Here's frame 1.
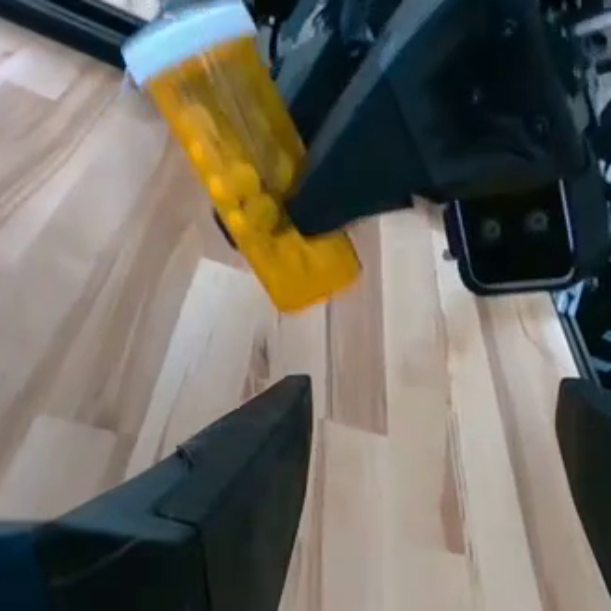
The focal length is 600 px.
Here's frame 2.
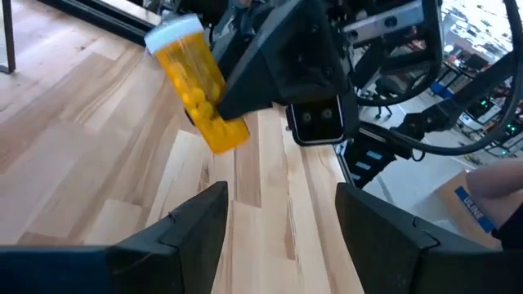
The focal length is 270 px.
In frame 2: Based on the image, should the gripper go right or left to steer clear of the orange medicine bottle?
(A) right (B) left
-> A
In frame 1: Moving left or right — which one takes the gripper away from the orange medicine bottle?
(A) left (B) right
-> B
